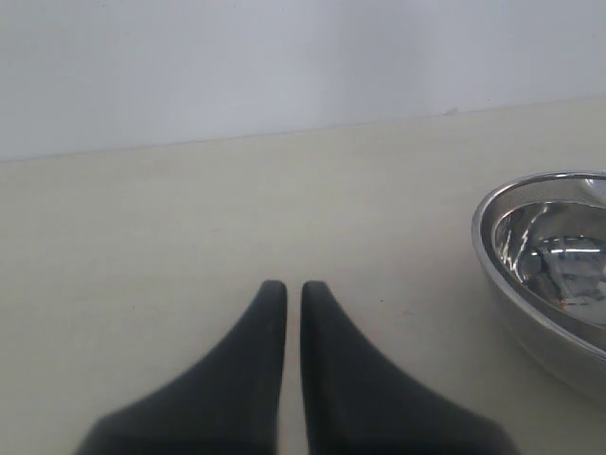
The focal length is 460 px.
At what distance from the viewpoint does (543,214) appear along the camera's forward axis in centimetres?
36.4

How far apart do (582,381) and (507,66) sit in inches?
22.33

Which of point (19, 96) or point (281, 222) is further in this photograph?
point (19, 96)

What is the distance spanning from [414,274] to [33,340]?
322 mm

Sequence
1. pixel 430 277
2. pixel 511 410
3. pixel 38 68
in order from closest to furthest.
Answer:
pixel 511 410 < pixel 430 277 < pixel 38 68

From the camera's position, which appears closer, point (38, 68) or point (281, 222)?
point (281, 222)

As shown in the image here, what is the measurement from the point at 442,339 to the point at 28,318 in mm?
343

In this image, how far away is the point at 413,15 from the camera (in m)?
0.656

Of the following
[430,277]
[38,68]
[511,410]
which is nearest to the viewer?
[511,410]

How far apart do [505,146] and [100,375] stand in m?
0.540

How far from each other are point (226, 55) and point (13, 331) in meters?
0.428

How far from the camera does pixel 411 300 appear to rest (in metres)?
0.387

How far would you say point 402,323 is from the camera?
36.6 centimetres

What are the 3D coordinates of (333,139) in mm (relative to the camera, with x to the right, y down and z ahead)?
(48, -98, 685)

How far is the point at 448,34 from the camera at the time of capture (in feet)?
2.217

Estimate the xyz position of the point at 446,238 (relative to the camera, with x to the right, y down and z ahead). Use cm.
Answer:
(14.2, 3.1, 45.7)

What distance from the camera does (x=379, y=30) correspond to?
66.0 centimetres

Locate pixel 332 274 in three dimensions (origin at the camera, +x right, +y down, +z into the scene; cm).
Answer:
(2.9, 6.2, 42.3)

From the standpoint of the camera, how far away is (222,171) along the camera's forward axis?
621 mm

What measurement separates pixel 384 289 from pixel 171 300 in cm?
18.6

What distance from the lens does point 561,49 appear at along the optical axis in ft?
2.332

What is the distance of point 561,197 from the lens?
37.4cm

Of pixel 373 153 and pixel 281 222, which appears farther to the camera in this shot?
pixel 373 153
